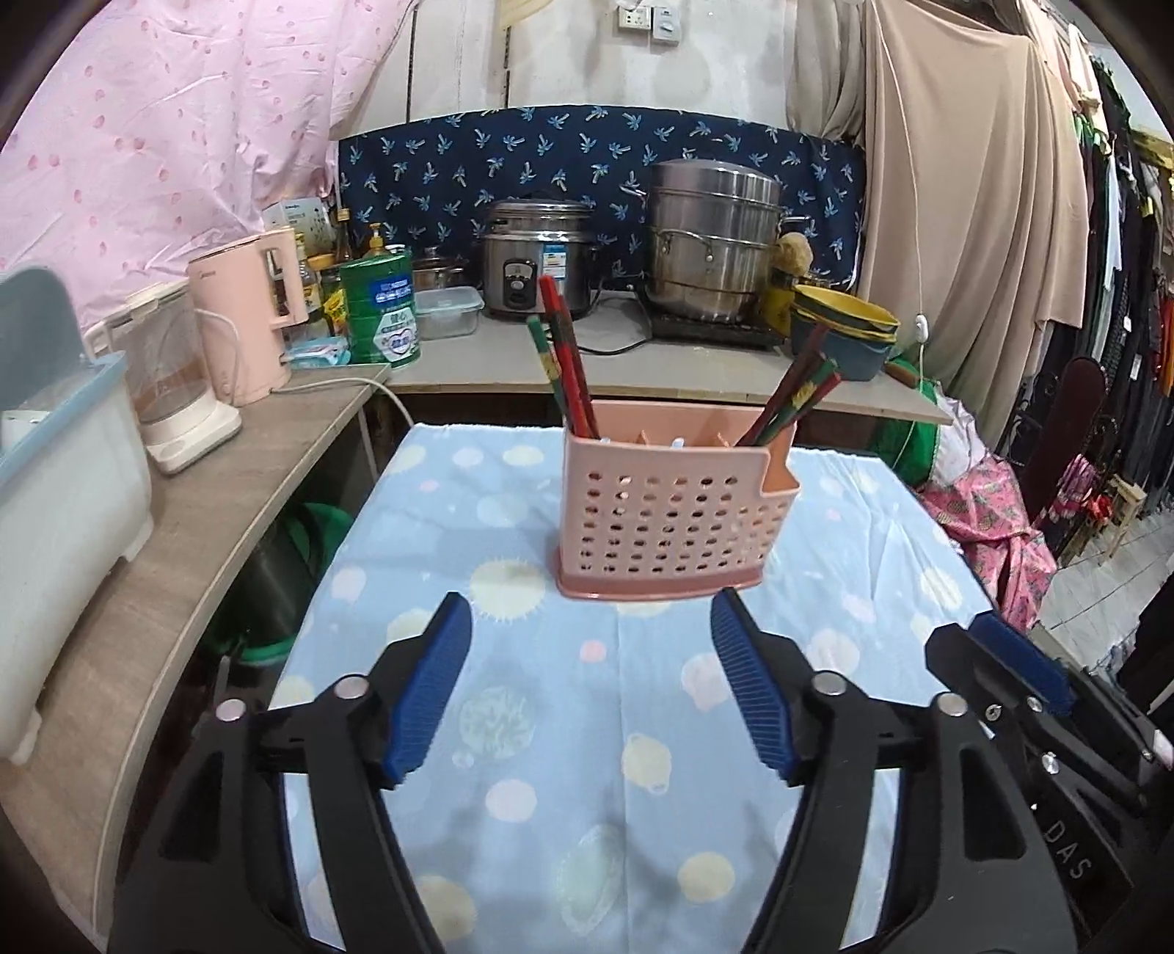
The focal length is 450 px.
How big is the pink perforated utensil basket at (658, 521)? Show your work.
Actual size ≈ 15.9 cm
Edge pixels: (674, 598), (683, 403)
Size in pixels = √((683 − 674)² + (598 − 403)²) = 195 px
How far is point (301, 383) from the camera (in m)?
0.59
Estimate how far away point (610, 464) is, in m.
0.29
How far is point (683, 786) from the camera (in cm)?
23.0
